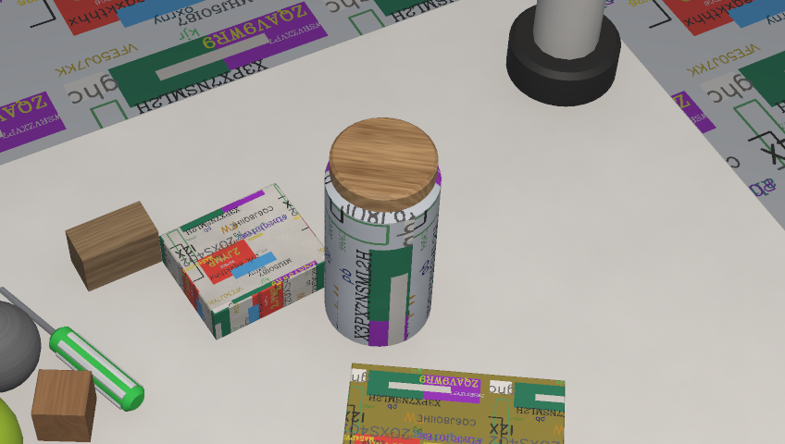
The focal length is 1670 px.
**Question:** Given 180cm, is the block at pixel (114, 245) nearer the camera than that? Return JSON.
**Answer:** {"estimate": true}

**Question:** If I'm looking through this camera, how far away is the point at (344, 441), in centimeters? Return JSON.
**Answer:** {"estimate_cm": 93.8}

**Question:** please estimate depth for the box at pixel (244, 260)
(in centimeters) Return JSON.
**Answer:** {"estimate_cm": 106.8}

**Question:** Is the jar at pixel (380, 230) or is the point at (314, 182) the farther one from the camera? Return JSON.
**Answer:** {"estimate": "point at (314, 182)"}

**Question:** As seen in the photo, which lies farther from the camera: the point at (443, 191) or the point at (445, 0)? Return JSON.
**Answer:** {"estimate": "point at (445, 0)"}

**Question:** Is the point at (411, 291) less than 70cm out from the lens? Return JSON.
**Answer:** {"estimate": false}

